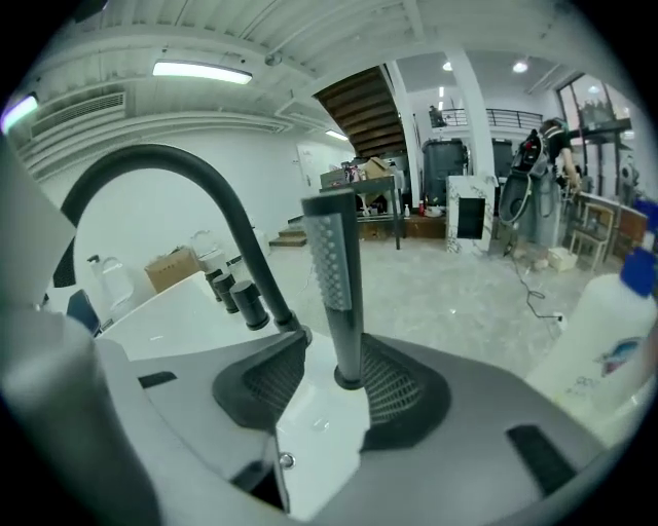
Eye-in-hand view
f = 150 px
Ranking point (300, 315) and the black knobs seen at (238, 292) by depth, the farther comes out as point (300, 315).
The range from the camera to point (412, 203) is 2.00 metres.
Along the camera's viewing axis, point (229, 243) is 2.42 metres out.
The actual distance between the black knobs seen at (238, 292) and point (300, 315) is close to 0.95 metres.
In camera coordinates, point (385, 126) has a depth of 2.53 metres.
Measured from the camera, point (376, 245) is 2.02 metres away.
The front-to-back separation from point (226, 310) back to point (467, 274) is 0.74 metres.
